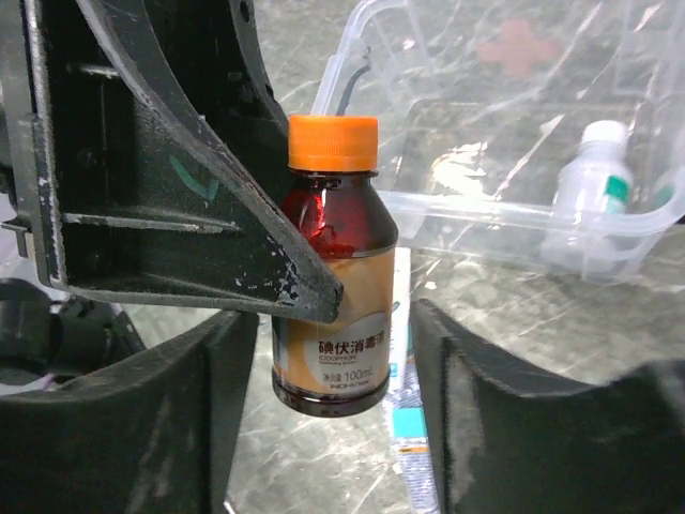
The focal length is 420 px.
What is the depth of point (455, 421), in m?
0.090
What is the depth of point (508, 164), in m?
0.350
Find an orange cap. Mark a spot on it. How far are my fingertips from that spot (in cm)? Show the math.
Where the fingertips would meet: pixel (341, 301), depth: about 14.9 cm
Orange cap: pixel (324, 144), depth: about 12.3 cm
Ahead = object depth - fingertip depth = 12.3 - 14.9 = -2.6 cm
Right of the fingertips: about -0.4 cm
Down from the fingertips: about -4.9 cm
Total distance = sqrt(ahead^2 + right^2 + down^2) = sqrt((-2.6)^2 + (-0.4)^2 + (-4.9)^2) = 5.6 cm
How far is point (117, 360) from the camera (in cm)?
45.5
